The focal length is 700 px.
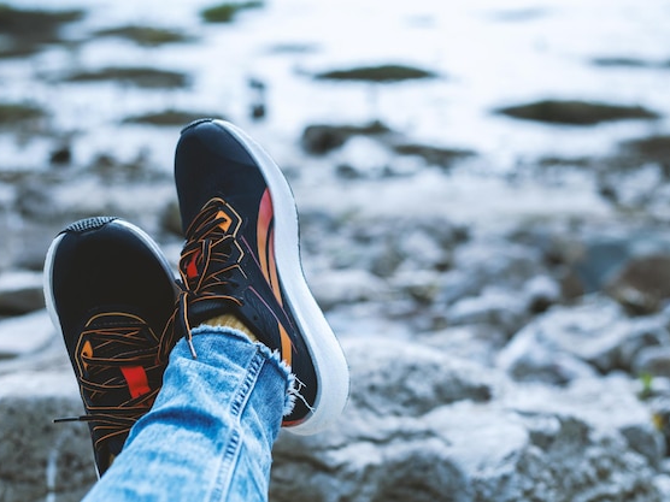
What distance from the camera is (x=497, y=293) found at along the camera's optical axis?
3.85 meters

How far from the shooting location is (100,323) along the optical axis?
1.62m

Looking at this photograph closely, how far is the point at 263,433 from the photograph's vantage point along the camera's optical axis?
3.93 feet

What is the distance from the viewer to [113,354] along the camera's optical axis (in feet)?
5.13

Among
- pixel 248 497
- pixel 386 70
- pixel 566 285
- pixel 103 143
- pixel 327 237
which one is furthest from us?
pixel 386 70

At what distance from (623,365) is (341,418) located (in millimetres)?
1580

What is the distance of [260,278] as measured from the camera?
1640 millimetres

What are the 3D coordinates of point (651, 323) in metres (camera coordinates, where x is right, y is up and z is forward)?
(1.44, -0.33, 3.20)

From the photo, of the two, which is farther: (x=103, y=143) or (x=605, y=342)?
(x=103, y=143)

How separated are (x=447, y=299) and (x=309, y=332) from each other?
2483mm

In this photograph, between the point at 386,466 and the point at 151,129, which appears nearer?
the point at 386,466

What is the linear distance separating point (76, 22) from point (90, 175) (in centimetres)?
1790

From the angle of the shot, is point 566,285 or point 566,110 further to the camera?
point 566,110

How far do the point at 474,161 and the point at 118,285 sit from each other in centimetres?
794

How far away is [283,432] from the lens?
1.65 metres

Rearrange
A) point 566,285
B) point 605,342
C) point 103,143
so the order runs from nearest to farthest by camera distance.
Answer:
1. point 605,342
2. point 566,285
3. point 103,143

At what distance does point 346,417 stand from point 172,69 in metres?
15.3

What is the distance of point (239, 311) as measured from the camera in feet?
4.73

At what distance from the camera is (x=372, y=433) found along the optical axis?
5.53 feet

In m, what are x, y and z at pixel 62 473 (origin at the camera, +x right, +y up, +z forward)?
(-0.61, -0.50, 1.59)

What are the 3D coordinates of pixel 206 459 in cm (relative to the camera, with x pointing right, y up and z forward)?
(-19, -30, 102)

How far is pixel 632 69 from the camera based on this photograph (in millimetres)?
14827

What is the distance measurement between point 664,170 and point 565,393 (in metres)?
7.39
